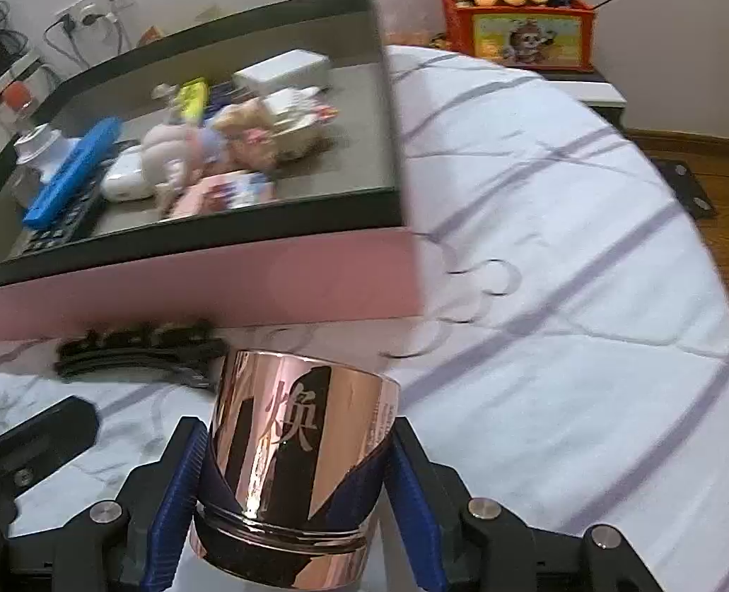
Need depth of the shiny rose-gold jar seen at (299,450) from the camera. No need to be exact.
About 0.09 m.
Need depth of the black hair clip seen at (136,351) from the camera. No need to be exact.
About 0.16 m.
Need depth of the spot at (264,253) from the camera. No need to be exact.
About 0.14 m.
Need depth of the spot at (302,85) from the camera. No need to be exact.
About 0.25 m.
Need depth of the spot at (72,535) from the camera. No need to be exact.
About 0.06 m.
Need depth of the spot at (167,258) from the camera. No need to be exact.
About 0.14 m.
